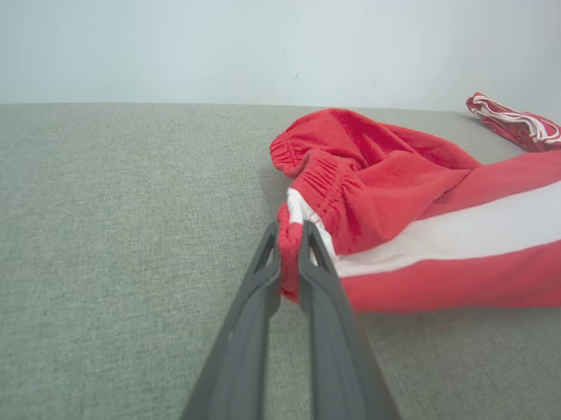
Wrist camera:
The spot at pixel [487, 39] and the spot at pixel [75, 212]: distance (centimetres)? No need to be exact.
85

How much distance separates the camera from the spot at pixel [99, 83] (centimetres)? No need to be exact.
48

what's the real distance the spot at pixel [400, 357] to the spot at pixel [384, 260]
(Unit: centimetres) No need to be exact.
6

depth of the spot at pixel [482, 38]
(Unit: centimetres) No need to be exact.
63

